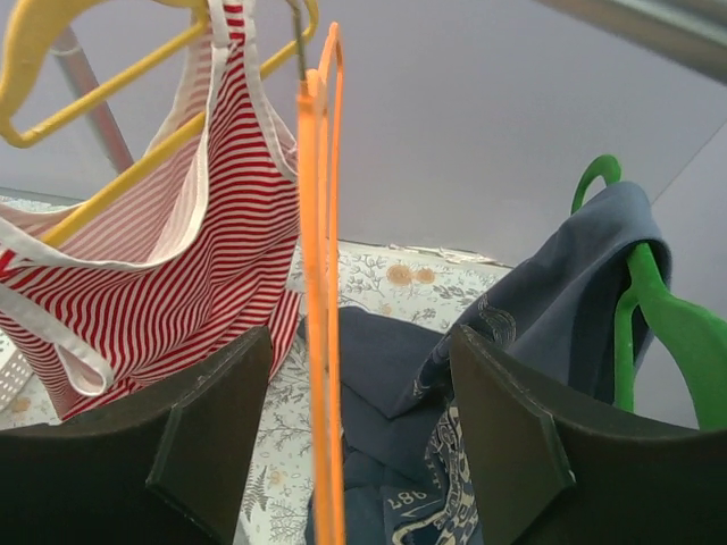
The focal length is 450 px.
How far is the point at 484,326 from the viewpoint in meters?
0.352

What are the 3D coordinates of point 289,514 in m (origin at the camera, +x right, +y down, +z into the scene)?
(-0.085, 0.270, 0.505)

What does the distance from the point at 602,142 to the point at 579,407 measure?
0.560 meters

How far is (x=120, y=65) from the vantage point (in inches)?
21.54

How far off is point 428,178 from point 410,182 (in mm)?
27

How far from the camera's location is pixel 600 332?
205mm

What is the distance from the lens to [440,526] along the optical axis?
391 millimetres

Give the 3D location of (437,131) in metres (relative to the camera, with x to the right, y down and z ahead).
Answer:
(0.094, -0.185, 0.563)

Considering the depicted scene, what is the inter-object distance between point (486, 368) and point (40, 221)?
0.289m

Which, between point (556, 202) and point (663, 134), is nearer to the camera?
point (663, 134)

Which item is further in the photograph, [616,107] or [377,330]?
[377,330]

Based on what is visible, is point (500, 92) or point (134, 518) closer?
point (134, 518)

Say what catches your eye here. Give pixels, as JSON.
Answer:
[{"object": "hanger", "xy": [322, 284]}]

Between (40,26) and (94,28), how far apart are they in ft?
1.219

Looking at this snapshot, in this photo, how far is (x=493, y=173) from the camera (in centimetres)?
60.5

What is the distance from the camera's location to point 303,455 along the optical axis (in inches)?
21.29

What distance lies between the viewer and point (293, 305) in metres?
0.617

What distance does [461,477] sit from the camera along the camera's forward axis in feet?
1.283
